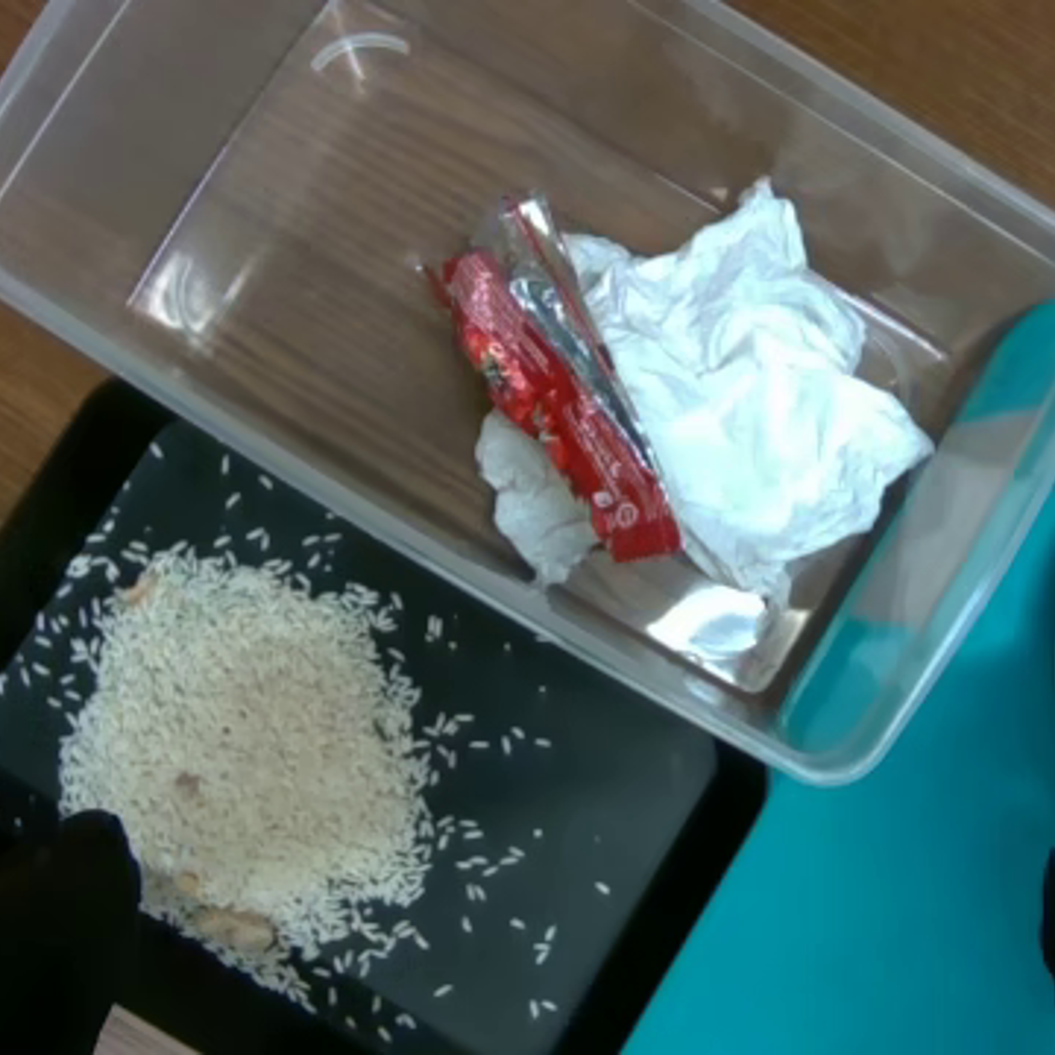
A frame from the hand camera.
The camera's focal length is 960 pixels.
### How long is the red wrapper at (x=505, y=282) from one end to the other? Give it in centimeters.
12.2 cm

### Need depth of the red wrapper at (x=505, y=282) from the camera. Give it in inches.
12.7 in

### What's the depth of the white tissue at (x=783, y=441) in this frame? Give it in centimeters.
34.8 cm

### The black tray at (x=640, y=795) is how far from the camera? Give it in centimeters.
36.2 cm

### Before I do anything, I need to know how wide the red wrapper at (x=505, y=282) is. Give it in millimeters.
40 mm

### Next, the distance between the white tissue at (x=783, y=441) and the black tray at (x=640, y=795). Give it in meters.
0.144 m

